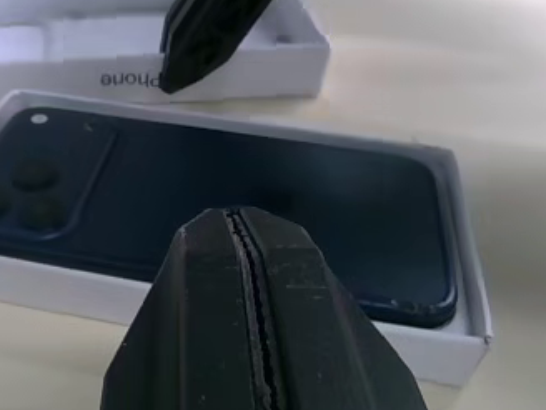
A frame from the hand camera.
Question: Point to a shallow white box, then give the depth in millimetres.
Answer: (x=37, y=274), 191 millimeters

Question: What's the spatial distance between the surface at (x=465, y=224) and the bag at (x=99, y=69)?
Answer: I can't spot any bag.

